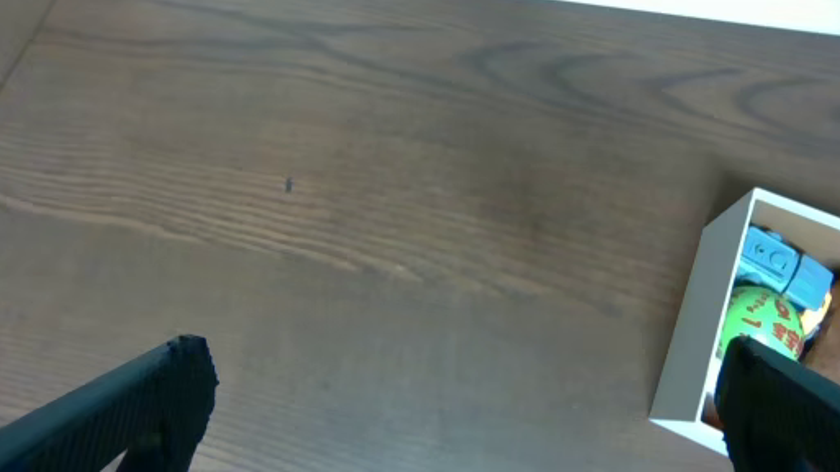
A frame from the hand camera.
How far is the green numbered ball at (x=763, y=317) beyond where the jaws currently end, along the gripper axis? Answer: Approx. 233 millimeters
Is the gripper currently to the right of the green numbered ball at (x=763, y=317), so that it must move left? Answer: No
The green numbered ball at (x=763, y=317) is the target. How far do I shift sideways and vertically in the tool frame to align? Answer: 226 millimeters to the right / 190 millimeters down
